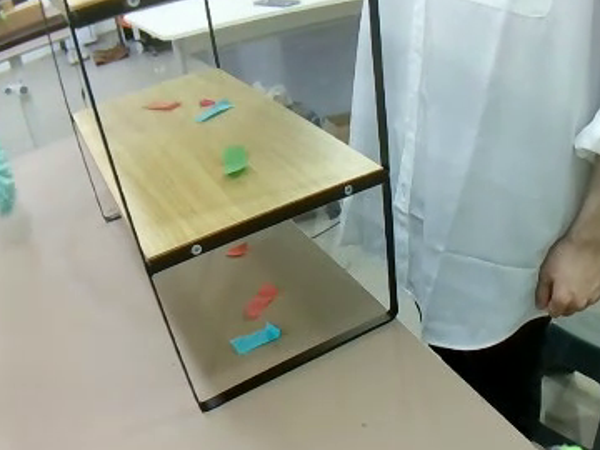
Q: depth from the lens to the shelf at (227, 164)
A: Maybe 52.1 centimetres.
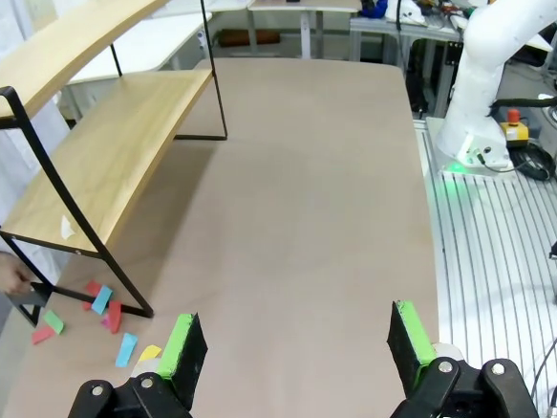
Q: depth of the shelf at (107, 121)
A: Maybe 50.5 centimetres.
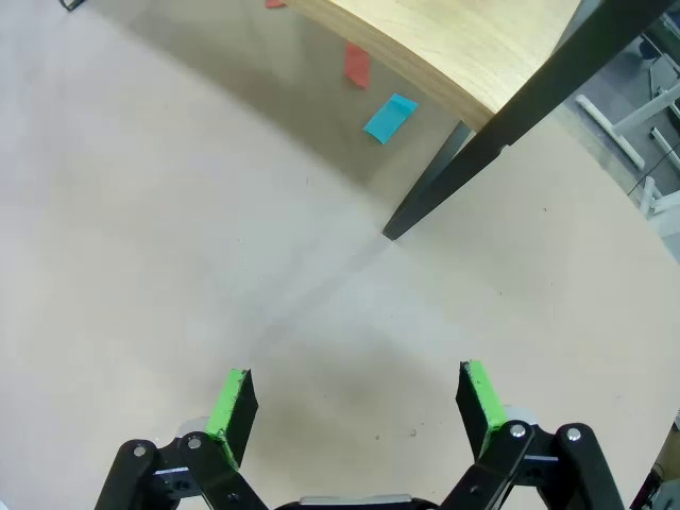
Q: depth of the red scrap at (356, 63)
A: Maybe 28.9 centimetres.
